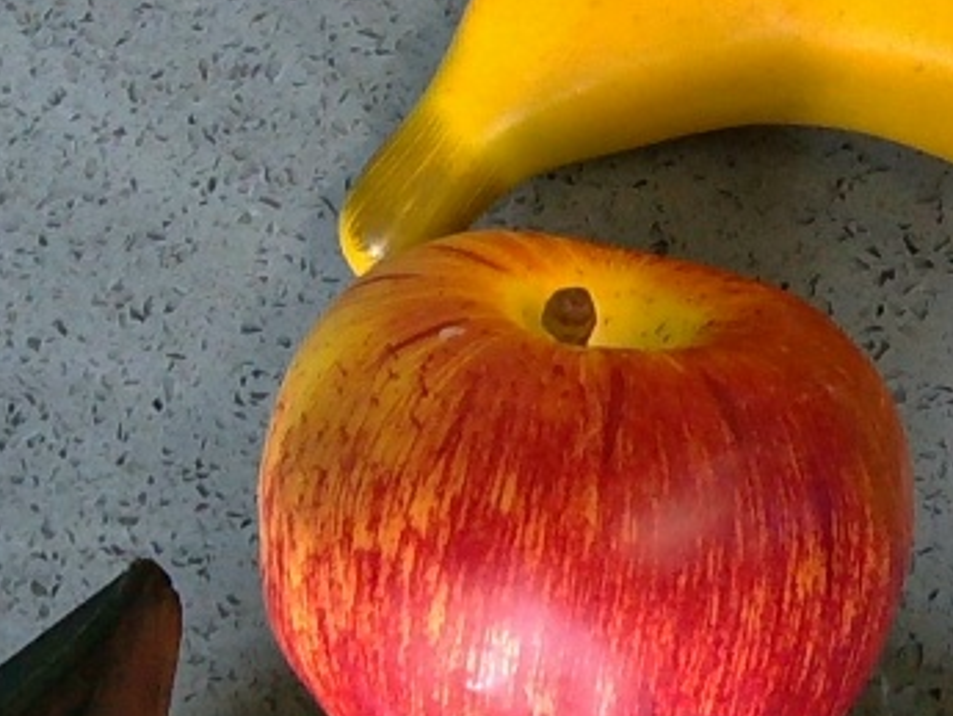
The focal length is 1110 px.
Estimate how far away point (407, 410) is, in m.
0.107
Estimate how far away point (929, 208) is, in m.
0.174
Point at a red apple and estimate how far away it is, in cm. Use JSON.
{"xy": [586, 573], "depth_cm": 10.0}
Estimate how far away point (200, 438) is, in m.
0.187
